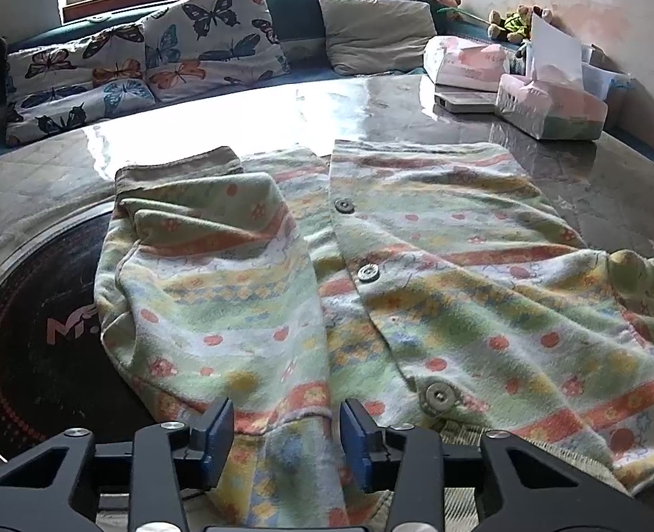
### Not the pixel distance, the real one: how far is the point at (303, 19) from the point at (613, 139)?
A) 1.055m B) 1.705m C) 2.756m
B)

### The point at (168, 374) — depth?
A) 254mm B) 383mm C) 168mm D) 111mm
C)

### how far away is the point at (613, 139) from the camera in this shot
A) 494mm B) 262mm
A)

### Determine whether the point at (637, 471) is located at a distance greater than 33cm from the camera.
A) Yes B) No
B)

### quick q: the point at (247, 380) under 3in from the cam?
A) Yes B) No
B)

